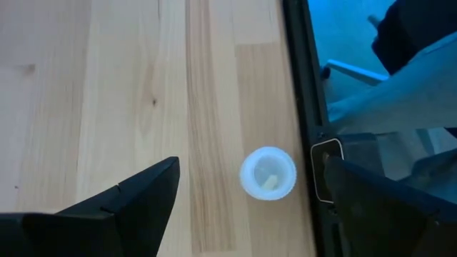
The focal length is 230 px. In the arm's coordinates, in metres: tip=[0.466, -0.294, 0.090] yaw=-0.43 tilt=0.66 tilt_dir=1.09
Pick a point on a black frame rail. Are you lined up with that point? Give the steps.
Black frame rail: at (303, 107)
Going straight down, the gripper lands at: (245, 178)
Error right in the picture ≈ 0.059 m
Error up in the picture ≈ 0.070 m
Picture right, in the arm's axes = (cos(yaw), sin(yaw)) = (cos(-0.43), sin(-0.43)) = (0.909, -0.417)
Picture up, in the arm's axes = (-sin(yaw), cos(yaw)) = (0.417, 0.909)
Move = error right × picture right + error up × picture up = 0.059 × (0.909, -0.417) + 0.070 × (0.417, 0.909) = (0.083, 0.039) m
Goal = tip + move = (0.466, -0.294) + (0.083, 0.039) = (0.549, -0.255) m
Length of the move = √(0.083² + 0.039²) = 0.092 m
Lined up (within 0.02 m)? 0.092 ≥ 0.02, so no
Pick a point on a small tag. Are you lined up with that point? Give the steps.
Small tag: at (319, 167)
Going straight down, the gripper lands at: (245, 178)
Error right in the picture ≈ 0.059 m
Error up in the picture ≈ 0.012 m
Picture right, in the arm's axes = (cos(yaw), sin(yaw)) = (cos(-0.43), sin(-0.43)) = (0.909, -0.417)
Picture up, in the arm's axes = (-sin(yaw), cos(yaw)) = (0.417, 0.909)
Move = error right × picture right + error up × picture up = 0.059 × (0.909, -0.417) + 0.012 × (0.417, 0.909) = (0.059, -0.014) m
Goal = tip + move = (0.466, -0.294) + (0.059, -0.014) = (0.525, -0.308) m
Length of the move = √(0.059² + (-0.014)²) = 0.061 m
Lined up (within 0.02 m)? 0.061 ≥ 0.02, so no
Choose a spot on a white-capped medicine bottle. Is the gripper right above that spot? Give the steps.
White-capped medicine bottle: at (268, 173)
Going straight down, the gripper lands at: (245, 178)
Error right in the picture ≈ 0.013 m
Error up in the picture ≈ 0.003 m
Picture right, in the arm's axes = (cos(yaw), sin(yaw)) = (cos(-0.43), sin(-0.43)) = (0.909, -0.417)
Picture up, in the arm's axes = (-sin(yaw), cos(yaw)) = (0.417, 0.909)
Move = error right × picture right + error up × picture up = 0.013 × (0.909, -0.417) + 0.003 × (0.417, 0.909) = (0.013, -0.003) m
Goal = tip + move = (0.466, -0.294) + (0.013, -0.003) = (0.479, -0.297) m
Length of the move = √(0.013² + (-0.003)²) = 0.013 m
Lined up (within 0.02 m)? 0.013 < 0.02, so yes
